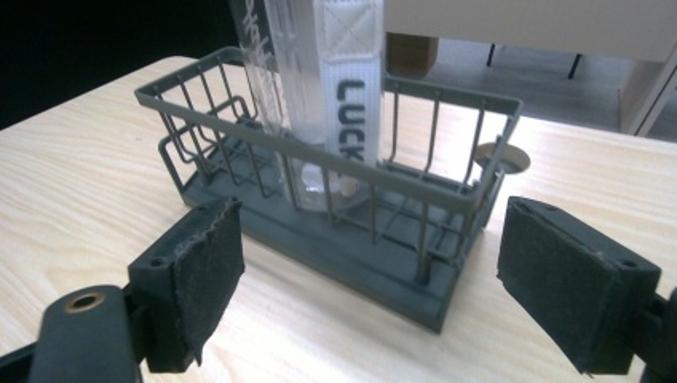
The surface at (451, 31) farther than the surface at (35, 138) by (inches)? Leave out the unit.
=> 43.9
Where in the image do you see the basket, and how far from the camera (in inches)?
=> (446, 198), 5.5 in
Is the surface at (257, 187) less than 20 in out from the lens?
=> Yes
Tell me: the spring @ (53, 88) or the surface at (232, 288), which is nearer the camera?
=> No spring in view
